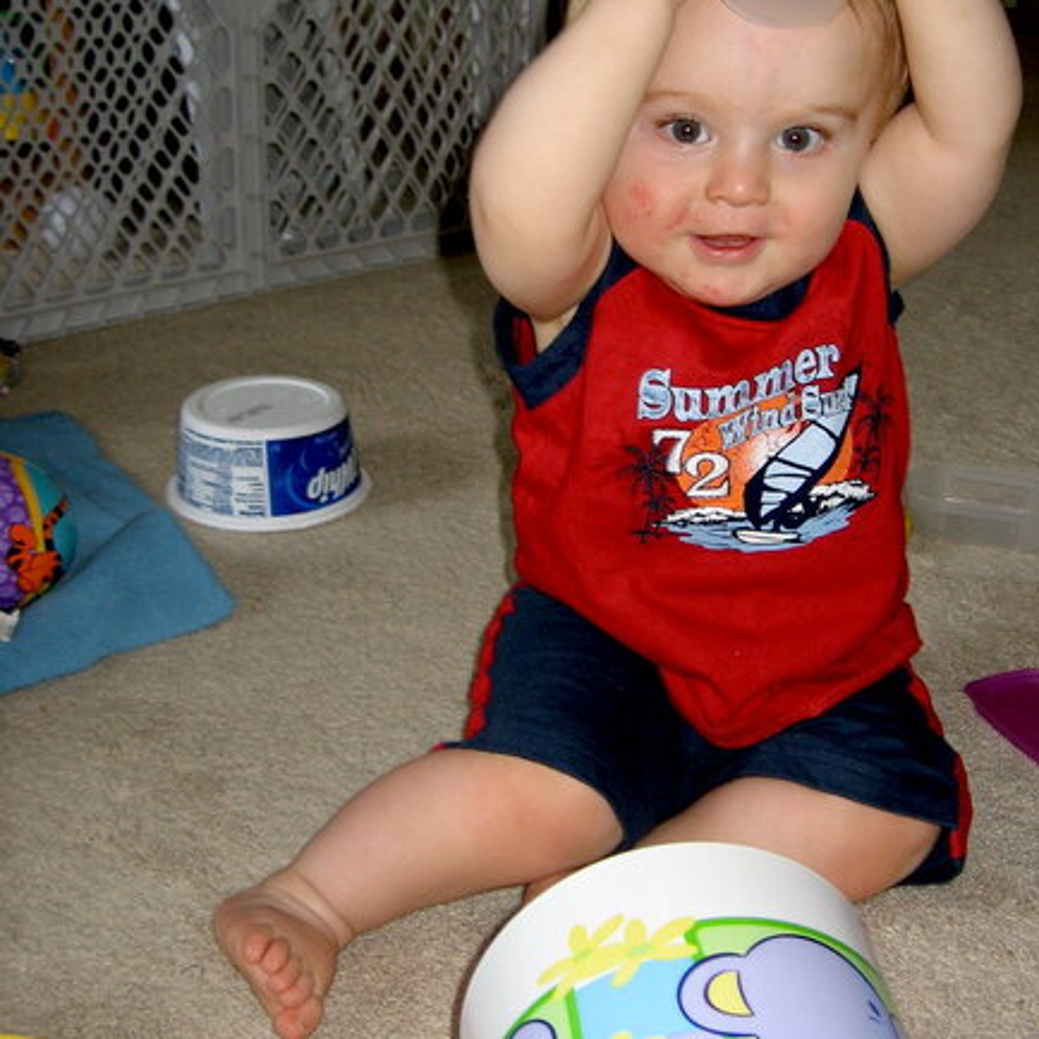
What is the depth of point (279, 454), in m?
1.259
